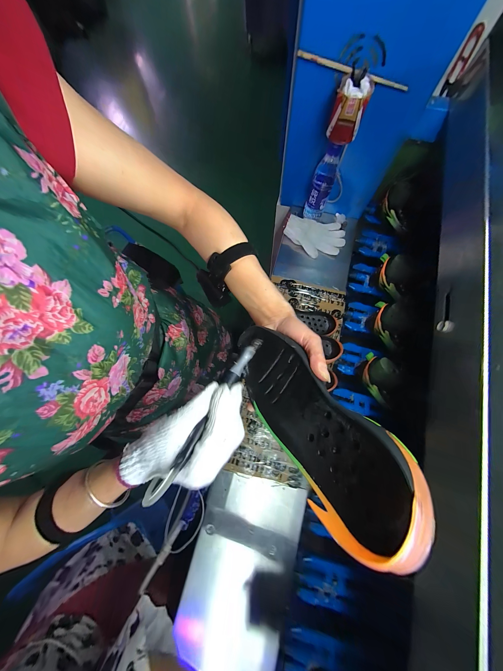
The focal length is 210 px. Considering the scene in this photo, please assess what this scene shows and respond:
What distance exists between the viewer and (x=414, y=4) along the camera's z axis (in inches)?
14.17

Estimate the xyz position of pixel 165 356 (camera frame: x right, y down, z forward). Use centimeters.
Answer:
(-13.7, 3.3, 34.4)

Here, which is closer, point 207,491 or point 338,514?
point 338,514

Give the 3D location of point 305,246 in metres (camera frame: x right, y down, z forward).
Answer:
(0.175, -0.285, 0.690)

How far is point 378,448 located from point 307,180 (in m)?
0.767

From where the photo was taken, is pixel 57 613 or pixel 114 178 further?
pixel 57 613

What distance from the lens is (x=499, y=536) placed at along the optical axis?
0.199 m

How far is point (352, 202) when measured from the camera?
692mm

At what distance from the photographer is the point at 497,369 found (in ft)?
0.771

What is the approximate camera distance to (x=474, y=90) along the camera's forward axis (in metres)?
0.424

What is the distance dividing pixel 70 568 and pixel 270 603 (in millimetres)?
658

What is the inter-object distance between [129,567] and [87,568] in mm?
111

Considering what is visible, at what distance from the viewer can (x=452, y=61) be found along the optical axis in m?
0.396

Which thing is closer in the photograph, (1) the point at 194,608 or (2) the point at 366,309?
(1) the point at 194,608

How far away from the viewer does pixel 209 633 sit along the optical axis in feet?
1.394

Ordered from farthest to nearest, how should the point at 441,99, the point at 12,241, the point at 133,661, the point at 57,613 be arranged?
the point at 57,613
the point at 441,99
the point at 133,661
the point at 12,241

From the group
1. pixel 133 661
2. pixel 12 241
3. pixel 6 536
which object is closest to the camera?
pixel 12 241

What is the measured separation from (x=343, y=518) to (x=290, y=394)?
119mm

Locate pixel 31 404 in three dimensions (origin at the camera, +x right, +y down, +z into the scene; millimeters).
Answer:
(-159, 50, 156)

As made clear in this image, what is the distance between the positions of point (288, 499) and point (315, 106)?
0.948m

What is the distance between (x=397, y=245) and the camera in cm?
71.4

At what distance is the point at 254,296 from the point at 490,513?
1.110 feet

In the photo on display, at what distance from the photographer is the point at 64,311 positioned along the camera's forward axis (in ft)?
0.533
